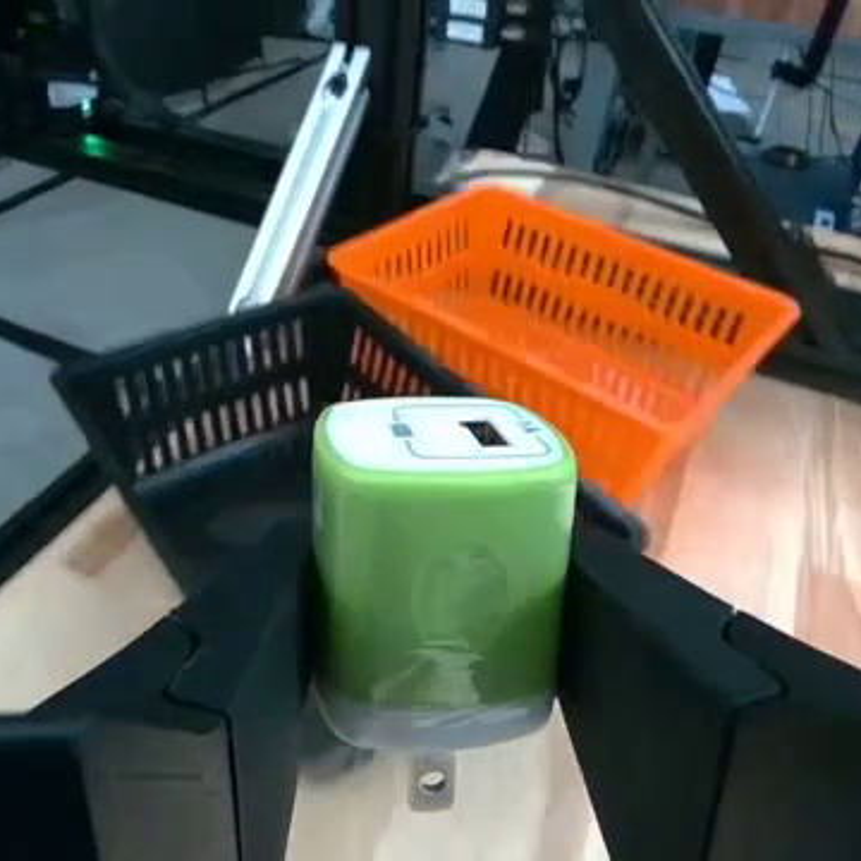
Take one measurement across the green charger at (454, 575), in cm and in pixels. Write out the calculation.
Real span ≈ 2.7 cm
Edges: (319, 575), (565, 575)
Apparent span = 565 − 319 = 246 px
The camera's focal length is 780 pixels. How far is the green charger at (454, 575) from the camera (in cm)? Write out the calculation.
Distance from the camera = focal length × real span / apparent span = 780 × 2.7 / 246 = 8.6 cm
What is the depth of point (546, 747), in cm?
21.7
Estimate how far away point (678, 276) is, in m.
0.324
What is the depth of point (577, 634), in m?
0.087
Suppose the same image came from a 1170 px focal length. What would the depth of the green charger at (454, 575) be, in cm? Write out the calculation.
Distance from the camera = focal length × real span / apparent span = 1170 × 2.7 / 246 = 12.8 cm
